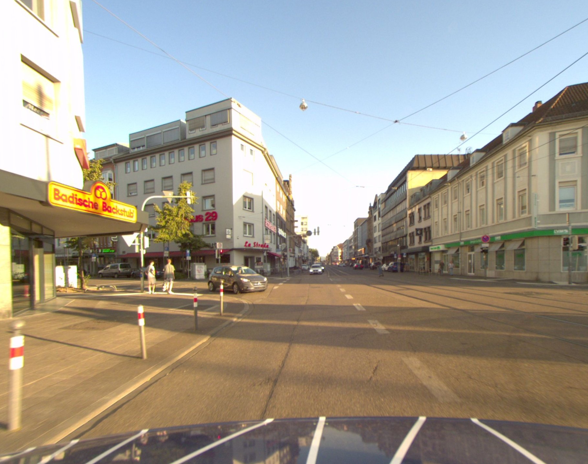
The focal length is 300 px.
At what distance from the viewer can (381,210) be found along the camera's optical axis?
77.1 meters

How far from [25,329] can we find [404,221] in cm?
5539

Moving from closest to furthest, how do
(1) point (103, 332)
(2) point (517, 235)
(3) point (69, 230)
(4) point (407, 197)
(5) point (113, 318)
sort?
(1) point (103, 332) < (5) point (113, 318) < (3) point (69, 230) < (2) point (517, 235) < (4) point (407, 197)

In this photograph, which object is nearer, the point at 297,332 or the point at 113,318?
the point at 297,332

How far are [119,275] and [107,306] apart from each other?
2838cm

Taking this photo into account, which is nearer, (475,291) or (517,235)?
(475,291)

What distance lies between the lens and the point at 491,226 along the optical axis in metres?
25.9

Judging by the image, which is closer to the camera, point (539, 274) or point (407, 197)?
point (539, 274)

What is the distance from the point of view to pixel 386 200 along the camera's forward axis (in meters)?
71.6

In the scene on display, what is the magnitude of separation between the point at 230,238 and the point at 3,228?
25.8 m

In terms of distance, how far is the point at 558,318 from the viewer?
270 inches

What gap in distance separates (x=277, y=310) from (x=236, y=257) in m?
24.2

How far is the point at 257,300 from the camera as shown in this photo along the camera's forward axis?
43.4 feet

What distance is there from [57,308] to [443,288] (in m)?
16.9

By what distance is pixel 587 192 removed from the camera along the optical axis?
61.1 ft

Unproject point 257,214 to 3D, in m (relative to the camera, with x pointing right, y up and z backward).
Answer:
(-4.22, 1.94, -37.50)

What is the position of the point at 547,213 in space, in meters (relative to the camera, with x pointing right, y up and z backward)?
(18.05, 1.31, -19.59)

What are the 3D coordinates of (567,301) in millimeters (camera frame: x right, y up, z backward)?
(10078, -2519, -9693)

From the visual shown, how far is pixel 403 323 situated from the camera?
276 inches

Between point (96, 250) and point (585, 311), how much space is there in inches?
1835

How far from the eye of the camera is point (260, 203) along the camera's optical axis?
126ft

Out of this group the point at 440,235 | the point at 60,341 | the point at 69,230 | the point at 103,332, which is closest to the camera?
the point at 60,341

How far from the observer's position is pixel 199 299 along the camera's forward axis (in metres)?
13.9
